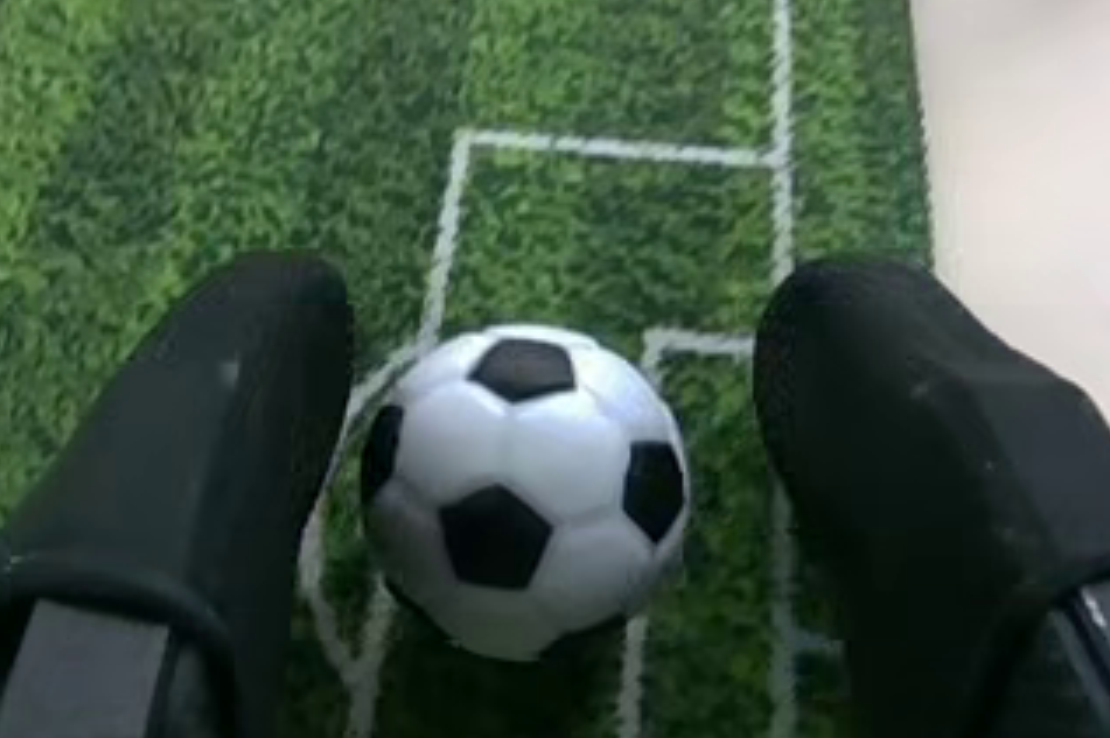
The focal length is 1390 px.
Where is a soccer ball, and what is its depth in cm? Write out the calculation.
Position in the image: (523, 477)
Opposite edges: (376, 552), (670, 419)
Size in pixels = √((670 - 376)² + (552 - 419)²) = 323 px
Real size ≈ 2.3 cm
Distance = focal length · real size / size in pixels = 1390 · 2.3 / 323 = 9.9 cm
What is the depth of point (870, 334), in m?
0.094
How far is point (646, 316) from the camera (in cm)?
11.6
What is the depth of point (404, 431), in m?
0.100
